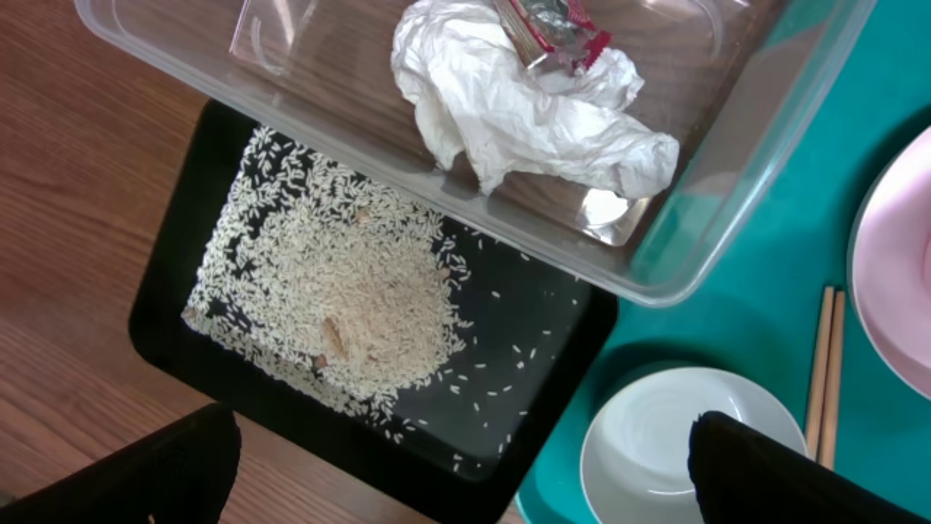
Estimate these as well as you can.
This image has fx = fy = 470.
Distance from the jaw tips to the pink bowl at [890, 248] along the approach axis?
6.6 inches
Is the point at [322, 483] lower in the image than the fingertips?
Yes
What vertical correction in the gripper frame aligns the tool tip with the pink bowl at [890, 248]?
Down 1.4 inches
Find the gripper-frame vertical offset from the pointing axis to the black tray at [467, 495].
Down 8.4 inches
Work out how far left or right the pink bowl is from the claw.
Right 9.3 inches
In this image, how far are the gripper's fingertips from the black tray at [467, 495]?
10.3 inches
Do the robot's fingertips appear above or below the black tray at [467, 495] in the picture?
Above
